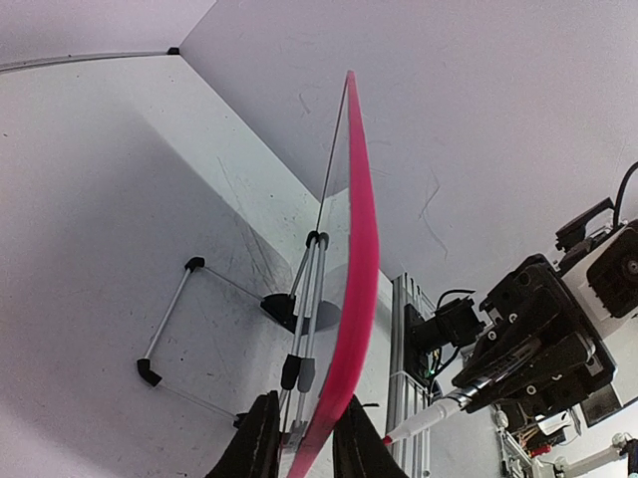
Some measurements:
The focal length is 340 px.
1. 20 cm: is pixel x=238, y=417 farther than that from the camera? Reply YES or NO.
YES
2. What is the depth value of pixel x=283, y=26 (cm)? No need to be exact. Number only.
60
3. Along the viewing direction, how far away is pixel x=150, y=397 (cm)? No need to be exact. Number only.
24
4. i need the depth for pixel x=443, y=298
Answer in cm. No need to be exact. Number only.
79
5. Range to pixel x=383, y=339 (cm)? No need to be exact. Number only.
59
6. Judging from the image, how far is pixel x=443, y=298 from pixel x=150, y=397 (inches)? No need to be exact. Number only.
28
